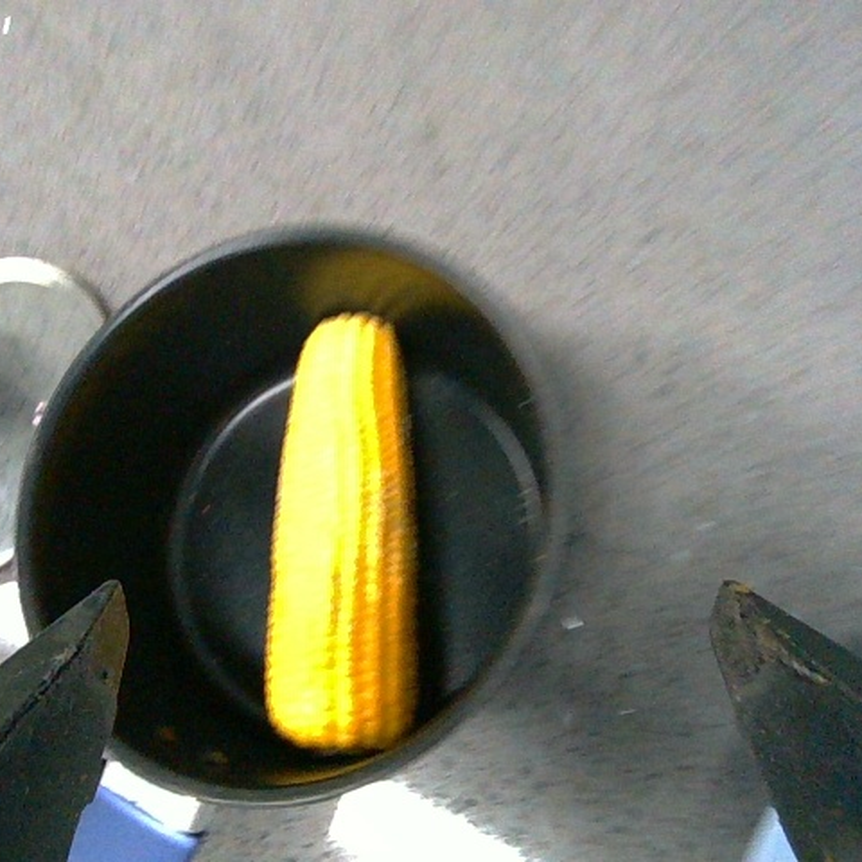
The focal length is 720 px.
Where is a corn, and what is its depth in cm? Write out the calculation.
Location: (342, 600)
Opposite edges: (341, 316), (341, 751)
Apparent span = 751 − 316 = 435 px
Actual span ≈ 14.5 cm
Distance from the camera = focal length × actual span / apparent span = 720 × 14.5 / 435 = 24.0 cm
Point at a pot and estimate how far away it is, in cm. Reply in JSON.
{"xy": [155, 457], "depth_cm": 28.0}
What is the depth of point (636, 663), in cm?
23.8
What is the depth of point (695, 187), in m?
0.28
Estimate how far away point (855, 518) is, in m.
0.23
